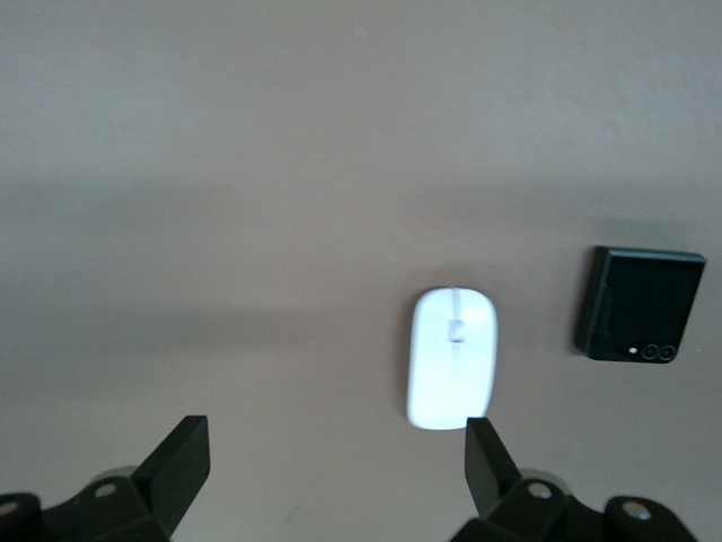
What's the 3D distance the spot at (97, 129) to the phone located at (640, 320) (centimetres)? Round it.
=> Roughly 38 centimetres.
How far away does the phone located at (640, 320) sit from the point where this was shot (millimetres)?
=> Roughly 308 millimetres.
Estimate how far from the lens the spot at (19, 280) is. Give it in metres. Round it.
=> Roughly 0.29 metres.
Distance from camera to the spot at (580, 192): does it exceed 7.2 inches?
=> Yes.
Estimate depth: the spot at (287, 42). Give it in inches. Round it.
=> Roughly 10 inches.
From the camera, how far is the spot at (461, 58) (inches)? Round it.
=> Roughly 11 inches.
